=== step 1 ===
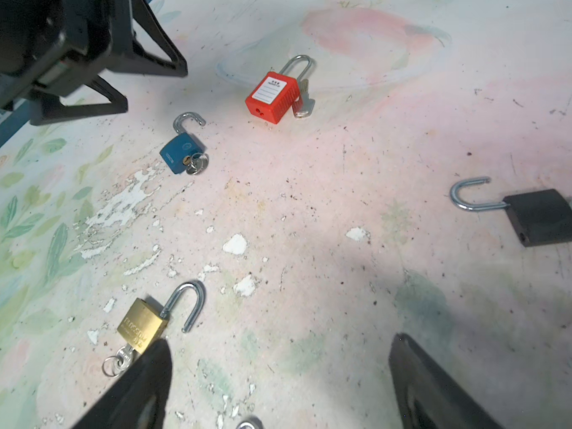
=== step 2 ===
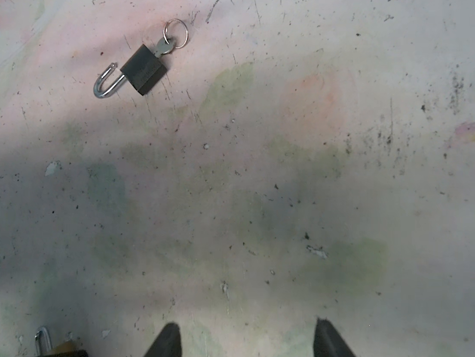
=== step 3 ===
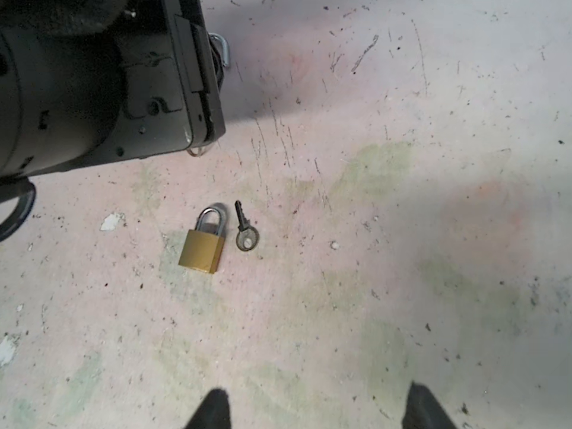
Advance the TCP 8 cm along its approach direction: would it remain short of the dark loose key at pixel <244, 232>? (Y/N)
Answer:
Y.
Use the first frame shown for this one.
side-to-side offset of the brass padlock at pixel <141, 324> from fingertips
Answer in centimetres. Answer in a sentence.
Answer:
In the left-right direction, the brass padlock at pixel <141, 324> is displaced from the claw by 10.6 cm left.
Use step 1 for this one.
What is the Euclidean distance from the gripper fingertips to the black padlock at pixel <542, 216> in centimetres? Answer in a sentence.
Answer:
The distance from the fingertips to the black padlock at pixel <542, 216> is 18.8 cm.
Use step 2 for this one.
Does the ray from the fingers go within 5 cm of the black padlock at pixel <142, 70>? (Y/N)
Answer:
N.
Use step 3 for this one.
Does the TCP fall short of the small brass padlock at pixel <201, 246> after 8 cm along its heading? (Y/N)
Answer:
Y.
